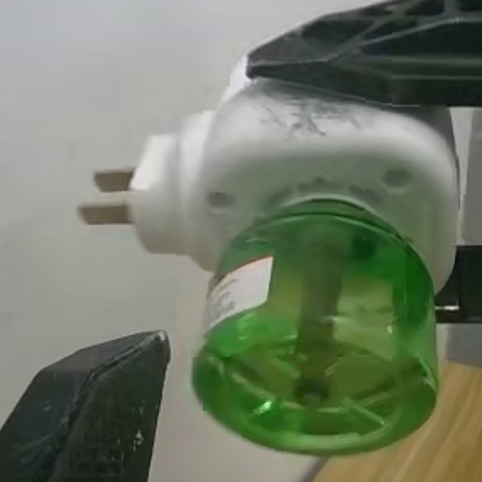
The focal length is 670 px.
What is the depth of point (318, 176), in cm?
11.3
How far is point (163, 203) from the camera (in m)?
0.122
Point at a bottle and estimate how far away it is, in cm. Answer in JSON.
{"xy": [317, 352], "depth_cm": 10.0}
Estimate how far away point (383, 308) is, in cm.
10.3
